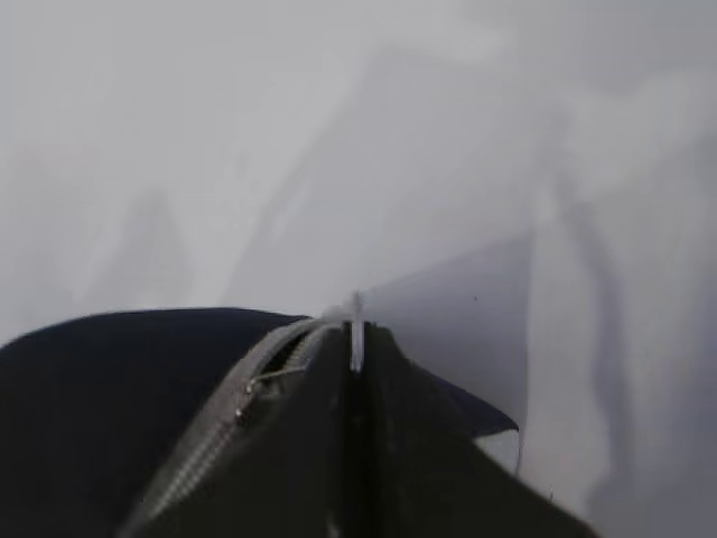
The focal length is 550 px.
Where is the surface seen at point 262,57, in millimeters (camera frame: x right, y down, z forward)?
(-67, -130, 377)

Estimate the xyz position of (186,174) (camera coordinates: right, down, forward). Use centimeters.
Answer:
(-11.9, -5.1, 37.7)

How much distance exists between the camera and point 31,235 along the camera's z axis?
1.333 feet

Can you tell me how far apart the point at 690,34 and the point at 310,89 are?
21.7cm

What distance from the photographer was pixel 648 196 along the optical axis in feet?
0.93

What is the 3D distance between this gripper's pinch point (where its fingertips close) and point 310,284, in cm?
21.4

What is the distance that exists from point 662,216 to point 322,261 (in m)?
0.18

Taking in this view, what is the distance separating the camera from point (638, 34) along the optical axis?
11.72 inches

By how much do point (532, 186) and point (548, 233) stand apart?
0.03 meters

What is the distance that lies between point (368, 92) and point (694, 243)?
0.657 feet

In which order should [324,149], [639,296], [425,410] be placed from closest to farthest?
1. [425,410]
2. [639,296]
3. [324,149]

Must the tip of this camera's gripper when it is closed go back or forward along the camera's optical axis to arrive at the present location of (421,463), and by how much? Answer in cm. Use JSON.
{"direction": "back", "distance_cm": 5.1}

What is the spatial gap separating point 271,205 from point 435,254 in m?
0.11

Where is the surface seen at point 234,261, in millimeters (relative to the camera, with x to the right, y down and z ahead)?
(-81, 8, 351)

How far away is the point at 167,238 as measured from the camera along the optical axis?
0.37 meters

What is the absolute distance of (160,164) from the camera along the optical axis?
385mm

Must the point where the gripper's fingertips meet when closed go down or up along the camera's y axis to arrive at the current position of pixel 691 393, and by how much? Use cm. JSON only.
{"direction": "down", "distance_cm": 4.3}

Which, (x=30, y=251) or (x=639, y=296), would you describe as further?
(x=30, y=251)

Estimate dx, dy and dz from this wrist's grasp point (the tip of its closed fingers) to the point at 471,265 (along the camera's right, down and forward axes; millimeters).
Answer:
(62, -16, 183)

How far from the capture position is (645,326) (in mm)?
271

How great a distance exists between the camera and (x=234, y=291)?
347 millimetres

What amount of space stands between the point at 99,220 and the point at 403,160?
222 millimetres

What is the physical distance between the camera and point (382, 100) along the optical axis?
342 millimetres

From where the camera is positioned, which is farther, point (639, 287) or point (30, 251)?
point (30, 251)

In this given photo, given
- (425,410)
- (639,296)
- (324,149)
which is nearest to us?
(425,410)

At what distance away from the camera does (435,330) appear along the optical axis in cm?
30.3
